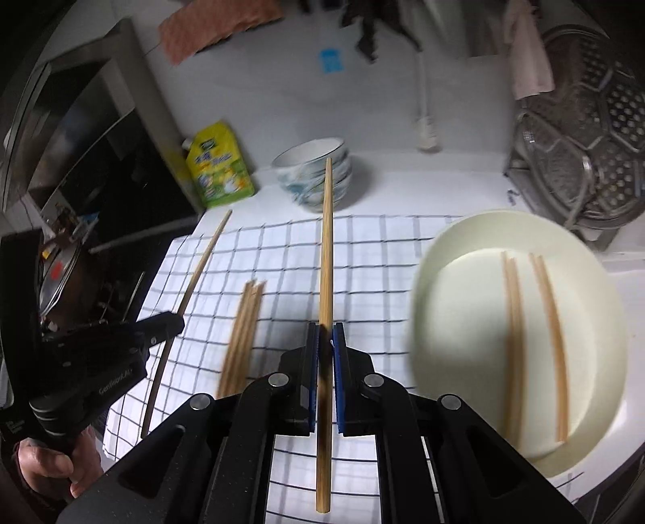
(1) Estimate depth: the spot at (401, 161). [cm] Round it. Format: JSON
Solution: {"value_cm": 43}
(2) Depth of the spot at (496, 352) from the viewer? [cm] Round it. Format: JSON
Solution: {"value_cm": 20}
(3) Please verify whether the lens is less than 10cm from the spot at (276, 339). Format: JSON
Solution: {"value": false}
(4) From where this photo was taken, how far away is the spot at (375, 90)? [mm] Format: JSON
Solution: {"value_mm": 329}
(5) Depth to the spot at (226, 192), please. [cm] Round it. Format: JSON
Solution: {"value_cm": 48}
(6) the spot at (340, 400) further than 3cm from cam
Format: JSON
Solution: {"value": true}
